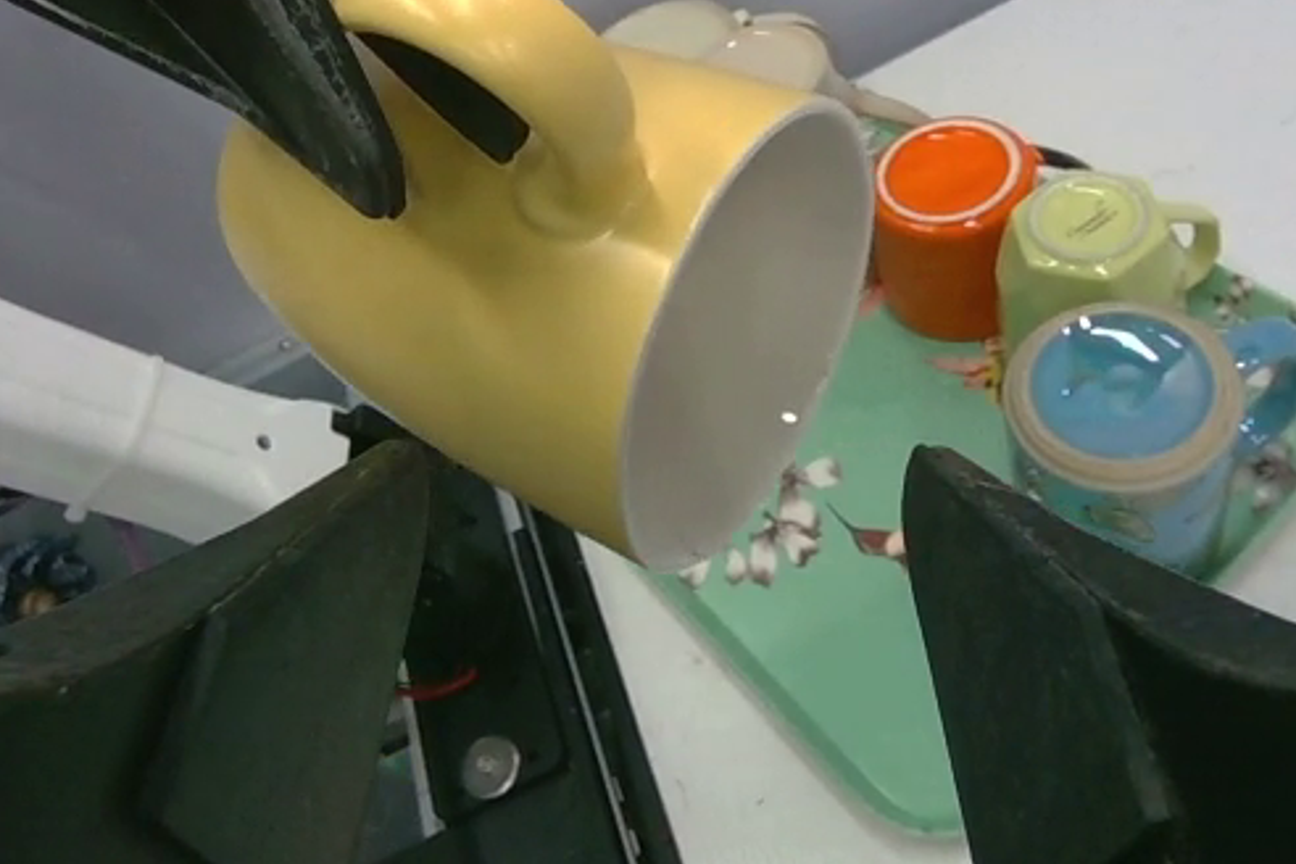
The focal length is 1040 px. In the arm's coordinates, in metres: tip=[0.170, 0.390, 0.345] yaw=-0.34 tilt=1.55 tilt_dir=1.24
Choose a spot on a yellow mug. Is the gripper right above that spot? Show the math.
Yellow mug: at (509, 330)
Spot straight below the gripper: (664, 469)
Error right in the picture: about -0.014 m
Error up in the picture: about 0.011 m
Picture right, in the arm's axes = (cos(yaw), sin(yaw)) = (cos(-0.34), sin(-0.34)) = (0.943, -0.333)
Picture up, in the arm's axes = (-sin(yaw), cos(yaw)) = (0.333, 0.943)
Move = error right * picture right + error up * picture up = -0.014 * (0.943, -0.333) + 0.011 * (0.333, 0.943) = (-0.010, 0.015) m
Target = tip + move = (0.170, 0.390) + (-0.010, 0.015) = (0.160, 0.405) m
Distance to move = sqrt((-0.010)^2 + 0.015^2) = 0.018 m
Lined up (within 0.02 m)? 0.018 < 0.02, so yes
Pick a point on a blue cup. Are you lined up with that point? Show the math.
Blue cup: at (1136, 401)
Spot straight below the gripper: (664, 469)
Error right in the picture: about 0.098 m
Error up in the picture: about 0.136 m
Picture right, in the arm's axes = (cos(yaw), sin(yaw)) = (cos(-0.34), sin(-0.34)) = (0.943, -0.333)
Picture up, in the arm's axes = (-sin(yaw), cos(yaw)) = (0.333, 0.943)
Move = error right * picture right + error up * picture up = 0.098 * (0.943, -0.333) + 0.136 * (0.333, 0.943) = (0.138, 0.096) m
Target = tip + move = (0.170, 0.390) + (0.138, 0.096) = (0.308, 0.486) m
Distance to move = sqrt(0.138^2 + 0.096^2) = 0.168 m
Lined up (within 0.02 m)? 0.168 >= 0.02, so no
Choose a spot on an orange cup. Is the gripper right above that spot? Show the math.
Orange cup: at (952, 209)
Spot straight below the gripper: (664, 469)
Error right in the picture: about 0.052 m
Error up in the picture: about 0.274 m
Picture right, in the arm's axes = (cos(yaw), sin(yaw)) = (cos(-0.34), sin(-0.34)) = (0.943, -0.333)
Picture up, in the arm's axes = (-sin(yaw), cos(yaw)) = (0.333, 0.943)
Move = error right * picture right + error up * picture up = 0.052 * (0.943, -0.333) + 0.274 * (0.333, 0.943) = (0.140, 0.241) m
Target = tip + move = (0.170, 0.390) + (0.140, 0.241) = (0.310, 0.631) m
Distance to move = sqrt(0.140^2 + 0.241^2) = 0.279 m
Lined up (within 0.02 m)? 0.279 >= 0.02, so no
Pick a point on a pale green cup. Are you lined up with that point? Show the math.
Pale green cup: at (1105, 251)
Spot straight below the gripper: (664, 469)
Error right in the picture: about 0.105 m
Error up in the picture: about 0.209 m
Picture right, in the arm's axes = (cos(yaw), sin(yaw)) = (cos(-0.34), sin(-0.34)) = (0.943, -0.333)
Picture up, in the arm's axes = (-sin(yaw), cos(yaw)) = (0.333, 0.943)
Move = error right * picture right + error up * picture up = 0.105 * (0.943, -0.333) + 0.209 * (0.333, 0.943) = (0.169, 0.162) m
Target = tip + move = (0.170, 0.390) + (0.169, 0.162) = (0.339, 0.552) m
Distance to move = sqrt(0.169^2 + 0.162^2) = 0.234 m
Lined up (within 0.02 m)? 0.234 >= 0.02, so no
